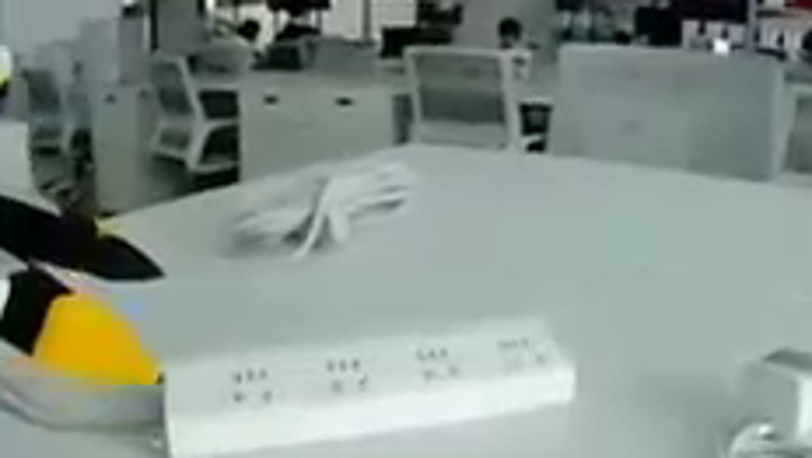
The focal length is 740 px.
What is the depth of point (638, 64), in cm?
130.9
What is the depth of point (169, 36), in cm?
517.2
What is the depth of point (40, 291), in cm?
25.1
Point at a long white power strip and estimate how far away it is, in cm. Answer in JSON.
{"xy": [299, 396], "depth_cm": 33.5}
